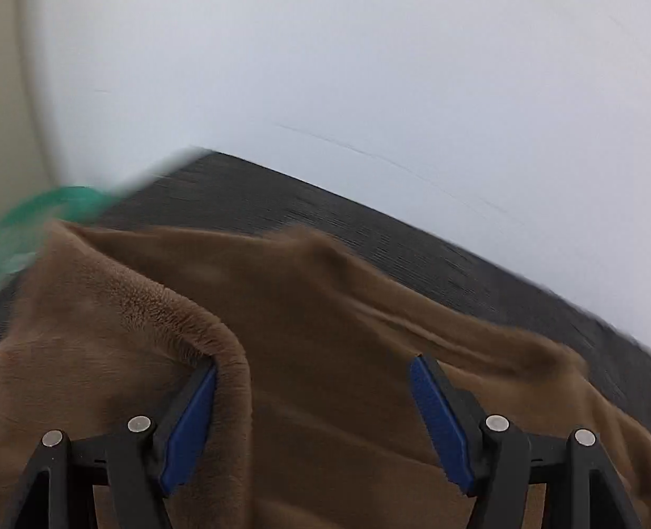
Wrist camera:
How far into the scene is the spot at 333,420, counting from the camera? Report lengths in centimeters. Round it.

Somewhere near 17 centimeters.

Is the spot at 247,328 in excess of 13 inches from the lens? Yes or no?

no

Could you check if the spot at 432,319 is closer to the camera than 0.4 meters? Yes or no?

yes

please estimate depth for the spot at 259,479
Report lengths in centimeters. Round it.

That's 14 centimeters.

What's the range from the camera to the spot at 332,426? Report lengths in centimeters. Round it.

17 centimeters or so.

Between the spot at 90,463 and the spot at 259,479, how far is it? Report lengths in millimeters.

Around 107 millimeters, point to point.

